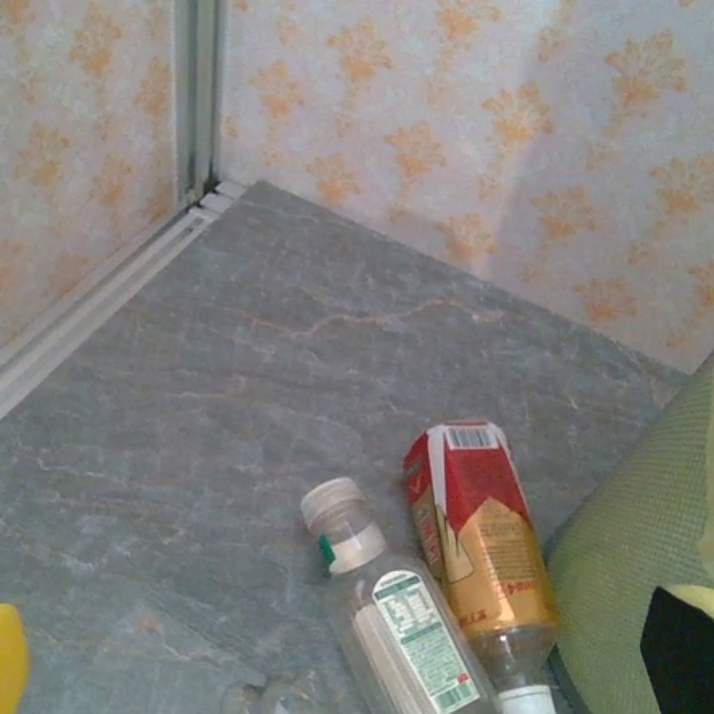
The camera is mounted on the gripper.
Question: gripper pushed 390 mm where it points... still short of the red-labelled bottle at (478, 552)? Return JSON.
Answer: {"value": false}

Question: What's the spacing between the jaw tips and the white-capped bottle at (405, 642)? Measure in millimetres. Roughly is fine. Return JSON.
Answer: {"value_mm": 269}

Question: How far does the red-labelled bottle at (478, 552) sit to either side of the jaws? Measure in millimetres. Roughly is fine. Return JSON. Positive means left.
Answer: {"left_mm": -87}

